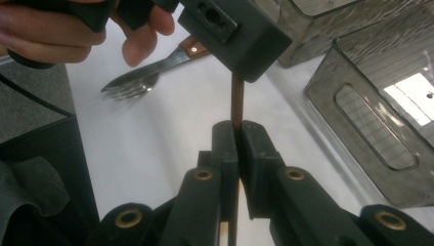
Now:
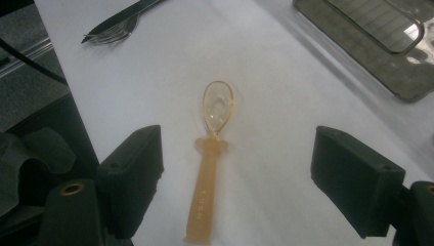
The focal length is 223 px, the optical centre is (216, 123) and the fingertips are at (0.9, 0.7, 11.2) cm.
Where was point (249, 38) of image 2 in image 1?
[261, 116]
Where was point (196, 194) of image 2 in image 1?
out of view
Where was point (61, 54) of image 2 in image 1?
[78, 97]
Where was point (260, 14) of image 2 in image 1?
[273, 94]
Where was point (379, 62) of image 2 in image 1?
[375, 165]
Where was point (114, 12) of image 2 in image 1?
[137, 67]
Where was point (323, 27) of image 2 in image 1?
[329, 119]
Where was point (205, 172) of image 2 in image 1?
out of view
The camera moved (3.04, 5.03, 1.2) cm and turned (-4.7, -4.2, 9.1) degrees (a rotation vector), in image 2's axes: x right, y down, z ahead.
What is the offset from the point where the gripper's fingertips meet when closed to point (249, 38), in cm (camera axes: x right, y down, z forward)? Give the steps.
In image 1: (261, 116)
Lens distortion: small
Corrected for the turn = (261, 116) rotated by (4.7, 4.2, -9.1) degrees = (275, 89)
Disparity in y = 89 − 38 = 51 px
Pixels from centre = 89 − 123 = -34 px
Depth = (focal length × move down − pixels from centre × move ahead) ÷ disparity = (223 × 5.03 − (-34) × 1.2) ÷ 51 = (1121.69 − (-40.8)) ÷ 51 = 1162.49 ÷ 51 = 22.8 cm
Right of the camera = (x − centre x) × depth ÷ focal length = (249 − 216) × 22.8 ÷ 223 = 3.4 cm
Down from the camera = (y − centre y) × depth ÷ focal length = (38 − 123) × 22.8 ÷ 223 = -8.7 cm
From the fingertips = (right, down, depth) − fingertips = (3.4, -8.7, 22.8) − (0.9, 0.7, 11.2) = (2.5, -9.4, 11.6) cm
If I closed now, would that point be between the fingertips? no
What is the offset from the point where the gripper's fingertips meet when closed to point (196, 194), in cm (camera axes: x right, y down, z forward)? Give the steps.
In image 1: out of view, so can't triangulate
Depth ≈ 16.6 cm
Right of the camera = (x − centre x) × depth ÷ focal length = (196 − 216) × 16.6 ÷ 223 = -1.5 cm
Down from the camera = (y − centre y) × depth ÷ focal length = (194 − 123) × 16.6 ÷ 223 = 5.3 cm
From the fingertips = (right, down, depth) − fingertips = (-1.5, 5.3, 16.6) − (0.9, 0.7, 11.2) = (-2.4, 4.6, 5.4) cm
If I closed now, would that point be between the fingertips? no
